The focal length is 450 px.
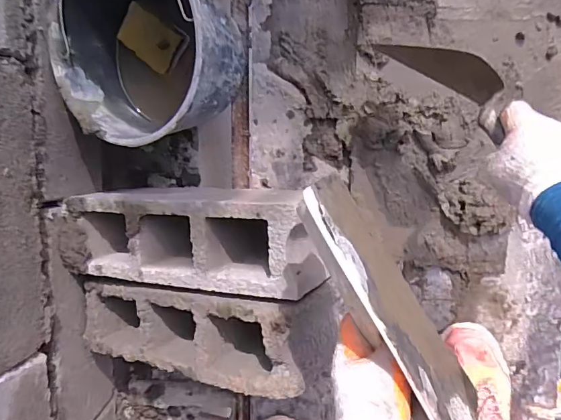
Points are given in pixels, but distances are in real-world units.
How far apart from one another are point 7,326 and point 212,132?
50.8 centimetres

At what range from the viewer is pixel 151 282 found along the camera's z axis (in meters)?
0.651

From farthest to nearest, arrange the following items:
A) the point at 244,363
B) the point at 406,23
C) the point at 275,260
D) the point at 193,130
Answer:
1. the point at 193,130
2. the point at 406,23
3. the point at 244,363
4. the point at 275,260

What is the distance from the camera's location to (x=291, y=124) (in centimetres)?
74.9

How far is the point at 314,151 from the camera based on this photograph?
752 millimetres

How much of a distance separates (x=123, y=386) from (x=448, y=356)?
0.687 meters

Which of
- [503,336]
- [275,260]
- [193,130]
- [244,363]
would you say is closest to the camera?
[275,260]

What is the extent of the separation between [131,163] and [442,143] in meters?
0.553

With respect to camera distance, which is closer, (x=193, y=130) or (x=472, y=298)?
(x=472, y=298)

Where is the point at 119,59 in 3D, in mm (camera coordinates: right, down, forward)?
(-277, -260, 774)

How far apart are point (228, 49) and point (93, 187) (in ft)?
1.118

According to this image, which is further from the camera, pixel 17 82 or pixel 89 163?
pixel 89 163

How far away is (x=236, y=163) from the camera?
79.7cm

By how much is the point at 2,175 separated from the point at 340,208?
1.422 feet

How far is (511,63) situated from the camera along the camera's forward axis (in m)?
0.676

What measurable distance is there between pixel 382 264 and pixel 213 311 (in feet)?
0.826

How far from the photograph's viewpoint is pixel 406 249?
74.1 centimetres

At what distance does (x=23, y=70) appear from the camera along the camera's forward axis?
1.996 feet

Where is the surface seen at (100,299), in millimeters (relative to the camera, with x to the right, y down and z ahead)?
(-294, 147, 735)

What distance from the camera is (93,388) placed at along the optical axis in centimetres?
80.7

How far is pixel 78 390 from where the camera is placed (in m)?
0.753

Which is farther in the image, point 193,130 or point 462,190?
point 193,130

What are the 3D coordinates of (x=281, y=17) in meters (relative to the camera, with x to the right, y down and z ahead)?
(0.002, -0.308, 0.723)
